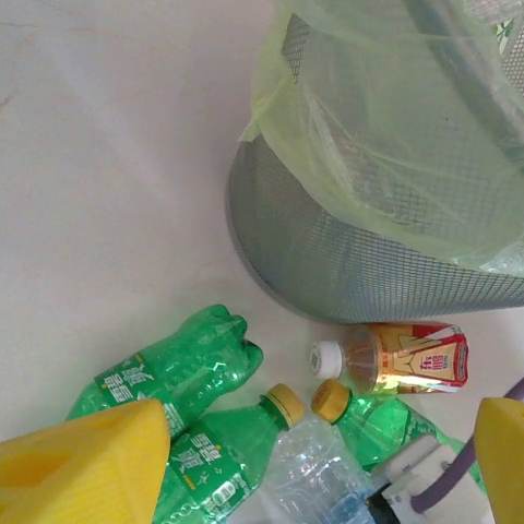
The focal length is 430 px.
Prompt: Moving forward 20 inches along where it's aimed, does the hand stay short of the white cap @ (326, 354)? (yes/no)
Response: no

Prompt: How much more must the gripper move forward for its fingers to be level with the yellow cap @ (331, 399) in inches? Reply in plain English.
Response: Approximately 7 inches.

Prompt: is the gripper right of the yellow cap @ (331, 399)
(yes/no)
Response: no

